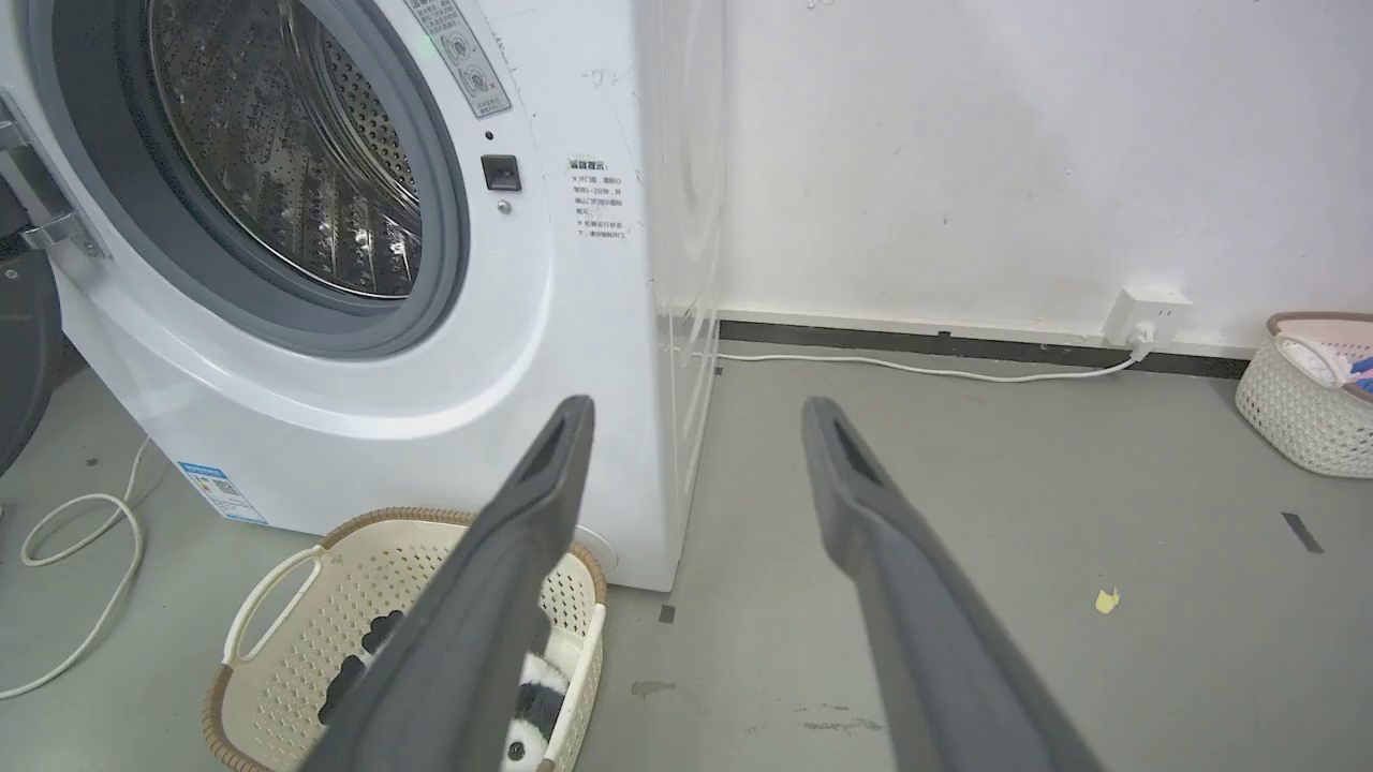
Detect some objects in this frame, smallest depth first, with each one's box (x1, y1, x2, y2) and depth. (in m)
beige laundry basket: [203, 508, 606, 772], 0.429 m
white washing machine: [0, 0, 726, 590], 0.559 m
white power socket: [1103, 286, 1192, 347], 0.795 m
white power cord: [718, 324, 1154, 384], 0.814 m

